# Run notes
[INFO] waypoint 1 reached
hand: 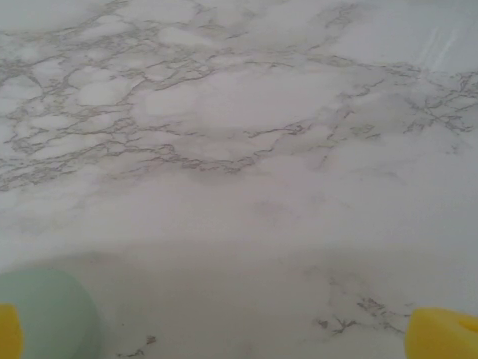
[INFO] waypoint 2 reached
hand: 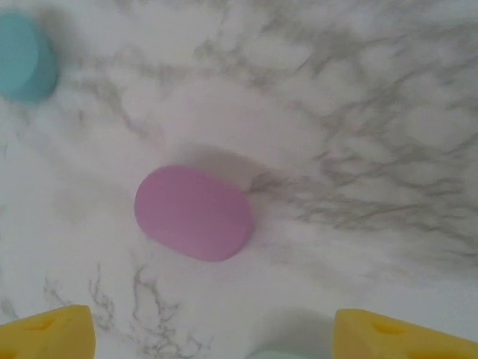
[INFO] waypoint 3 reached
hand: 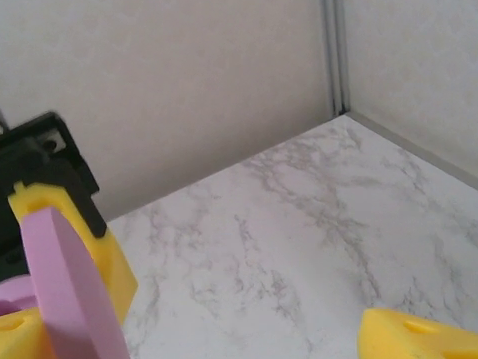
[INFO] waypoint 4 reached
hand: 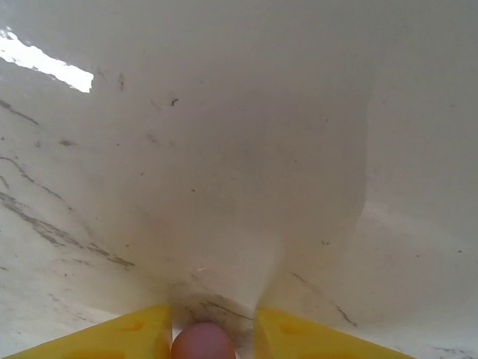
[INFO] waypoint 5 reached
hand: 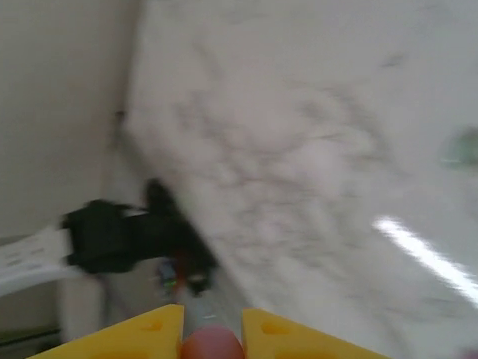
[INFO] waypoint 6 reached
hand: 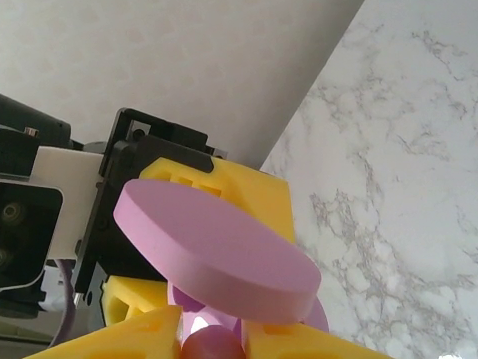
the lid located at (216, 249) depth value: 8.1cm
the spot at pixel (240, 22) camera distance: 66.1cm
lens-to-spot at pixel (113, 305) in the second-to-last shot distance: 84.2cm
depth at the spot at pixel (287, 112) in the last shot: 78.4cm
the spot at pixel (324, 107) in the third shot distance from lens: 92.8cm
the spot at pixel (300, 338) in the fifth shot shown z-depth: 7.4cm
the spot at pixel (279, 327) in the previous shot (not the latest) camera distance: 8.0cm
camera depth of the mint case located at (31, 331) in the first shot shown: 12.5cm
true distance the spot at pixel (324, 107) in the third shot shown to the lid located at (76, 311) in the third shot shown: 89.9cm
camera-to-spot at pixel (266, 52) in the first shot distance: 26.1cm
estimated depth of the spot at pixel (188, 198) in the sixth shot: 10.3cm
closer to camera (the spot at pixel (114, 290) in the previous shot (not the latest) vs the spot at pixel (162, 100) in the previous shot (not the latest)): the spot at pixel (162, 100) in the previous shot (not the latest)
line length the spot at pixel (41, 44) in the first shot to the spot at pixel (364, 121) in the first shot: 21.7cm
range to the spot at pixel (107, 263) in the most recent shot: 16.8cm
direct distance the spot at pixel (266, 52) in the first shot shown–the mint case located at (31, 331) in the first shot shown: 20.9cm
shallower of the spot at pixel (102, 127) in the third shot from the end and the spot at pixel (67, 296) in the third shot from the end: the spot at pixel (102, 127) in the third shot from the end
